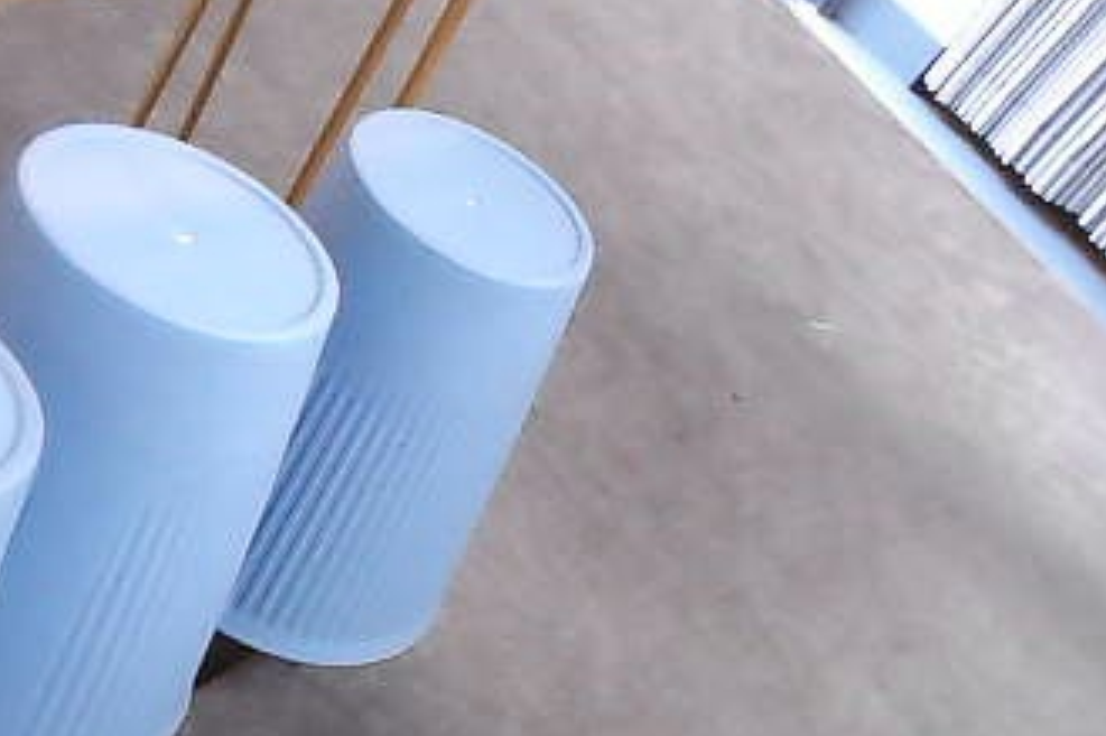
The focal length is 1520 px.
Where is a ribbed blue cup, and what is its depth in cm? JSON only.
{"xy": [458, 243], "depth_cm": 30.2}
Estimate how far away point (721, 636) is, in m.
0.523
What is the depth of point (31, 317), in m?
0.241
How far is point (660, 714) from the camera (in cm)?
48.1
